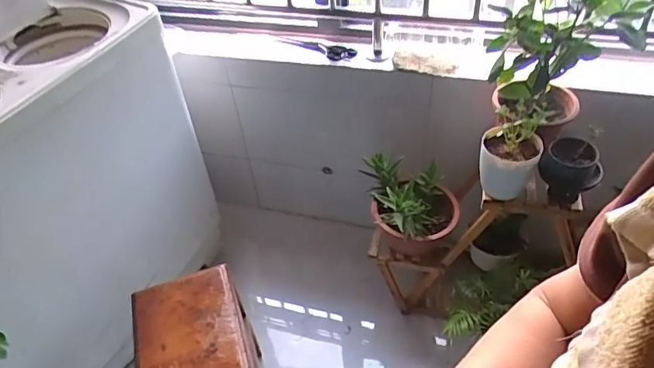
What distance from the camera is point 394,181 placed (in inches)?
52.65

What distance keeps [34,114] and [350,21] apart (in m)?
1.022

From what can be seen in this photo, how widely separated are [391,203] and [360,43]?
2.200ft

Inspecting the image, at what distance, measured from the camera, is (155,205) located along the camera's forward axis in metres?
1.410

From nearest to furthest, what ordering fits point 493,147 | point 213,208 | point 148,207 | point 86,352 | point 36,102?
point 36,102
point 493,147
point 86,352
point 148,207
point 213,208

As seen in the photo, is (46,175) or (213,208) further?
(213,208)

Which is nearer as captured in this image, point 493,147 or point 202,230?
point 493,147

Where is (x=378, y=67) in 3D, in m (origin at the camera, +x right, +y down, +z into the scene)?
(0.157, -0.353, 1.477)

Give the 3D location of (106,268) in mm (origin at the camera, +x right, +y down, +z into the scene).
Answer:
(-615, 235, 1353)

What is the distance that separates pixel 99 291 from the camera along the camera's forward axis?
1.317m

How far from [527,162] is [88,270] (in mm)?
1144

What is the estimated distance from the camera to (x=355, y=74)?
4.719ft

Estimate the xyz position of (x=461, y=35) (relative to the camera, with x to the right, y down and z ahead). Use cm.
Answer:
(40.6, -44.8, 146.3)

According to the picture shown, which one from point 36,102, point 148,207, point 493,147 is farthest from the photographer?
point 148,207

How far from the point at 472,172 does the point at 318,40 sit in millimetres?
686

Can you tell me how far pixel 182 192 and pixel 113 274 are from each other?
299 millimetres

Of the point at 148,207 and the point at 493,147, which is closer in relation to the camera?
the point at 493,147

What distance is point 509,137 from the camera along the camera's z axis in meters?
1.057

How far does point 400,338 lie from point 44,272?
1218 millimetres

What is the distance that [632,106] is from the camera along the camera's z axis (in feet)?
4.290

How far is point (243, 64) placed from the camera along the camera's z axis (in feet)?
4.618

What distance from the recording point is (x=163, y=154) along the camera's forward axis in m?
1.312

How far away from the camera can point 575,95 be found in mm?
1173
